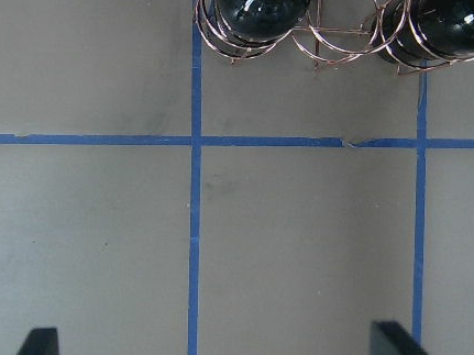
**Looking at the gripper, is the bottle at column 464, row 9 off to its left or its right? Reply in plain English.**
Relative to the gripper, the bottle at column 464, row 9 is on the right.

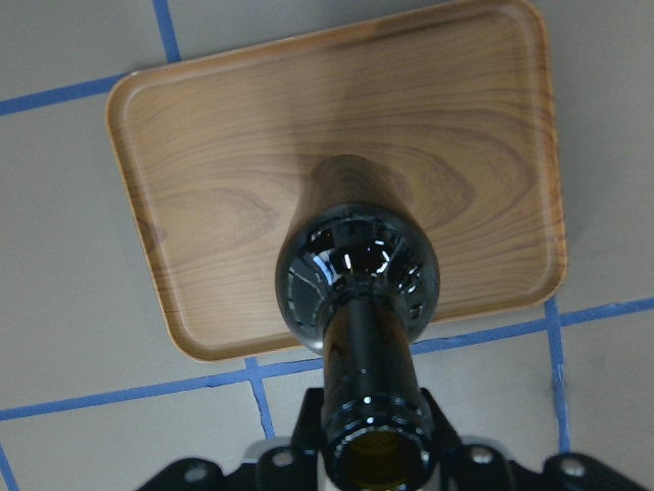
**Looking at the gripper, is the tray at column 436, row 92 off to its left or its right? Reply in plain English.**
Relative to the gripper, the tray at column 436, row 92 is on the right.

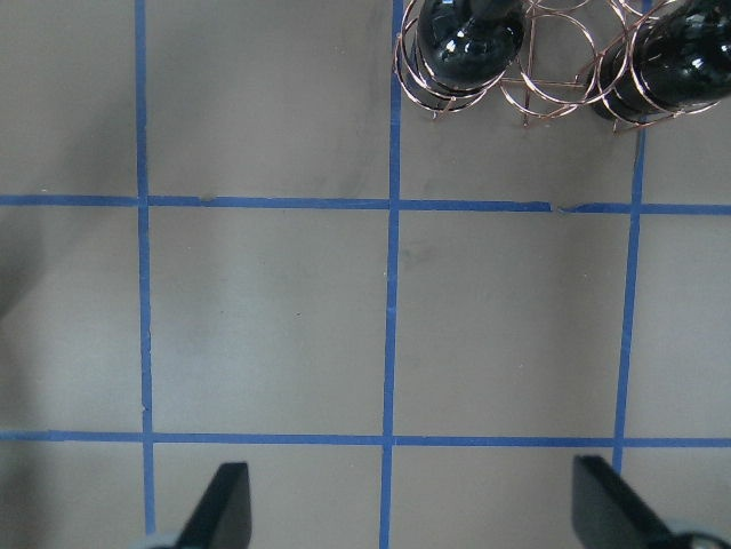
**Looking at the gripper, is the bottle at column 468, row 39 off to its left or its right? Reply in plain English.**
Relative to the gripper, the bottle at column 468, row 39 is on the right.

